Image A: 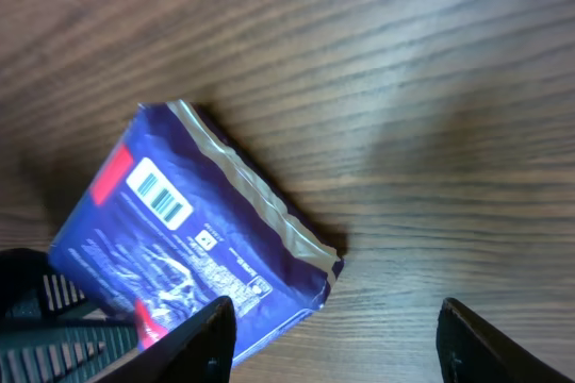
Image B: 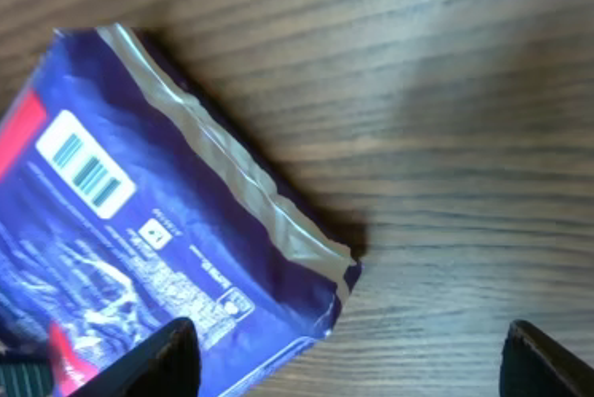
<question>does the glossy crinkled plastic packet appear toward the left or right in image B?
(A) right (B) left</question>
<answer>(B) left</answer>
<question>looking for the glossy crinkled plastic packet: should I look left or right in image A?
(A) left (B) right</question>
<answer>(A) left</answer>
